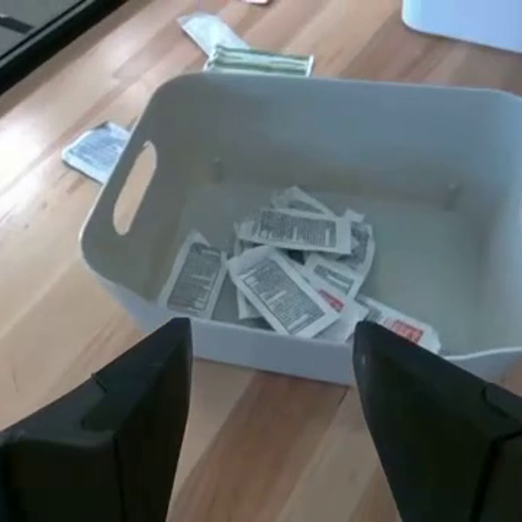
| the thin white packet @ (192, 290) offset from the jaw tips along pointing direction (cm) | 15 |
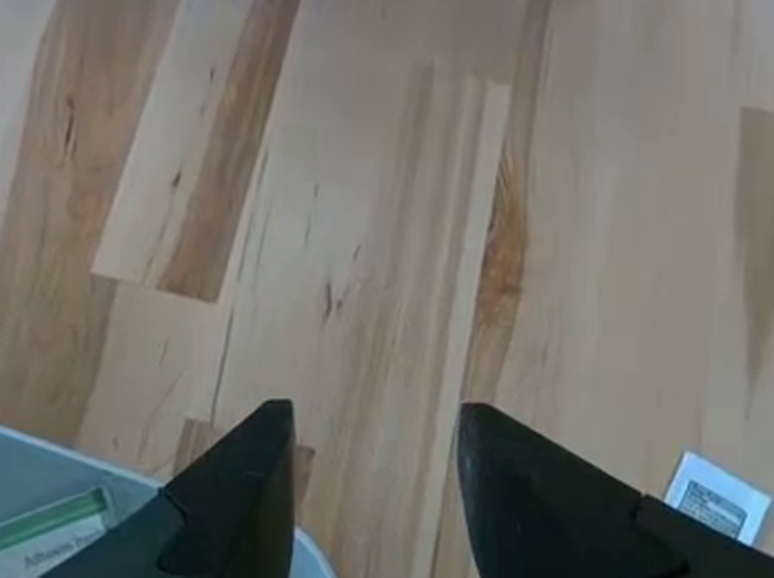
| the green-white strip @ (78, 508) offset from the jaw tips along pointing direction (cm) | 9 |
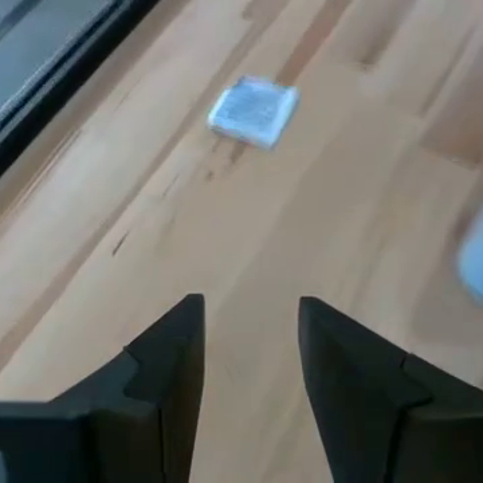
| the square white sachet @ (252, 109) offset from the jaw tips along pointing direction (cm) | 22 |
